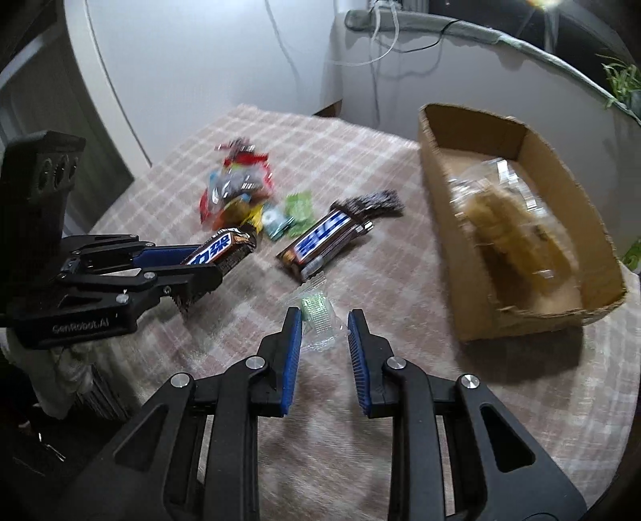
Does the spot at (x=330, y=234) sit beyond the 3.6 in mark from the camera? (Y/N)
Y

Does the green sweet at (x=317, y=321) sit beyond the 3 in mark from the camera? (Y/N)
Y

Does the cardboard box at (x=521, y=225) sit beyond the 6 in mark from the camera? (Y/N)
N

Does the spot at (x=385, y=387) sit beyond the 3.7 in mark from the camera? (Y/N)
N

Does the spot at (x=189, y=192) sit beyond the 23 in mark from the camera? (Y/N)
N

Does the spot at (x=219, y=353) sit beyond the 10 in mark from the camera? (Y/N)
N

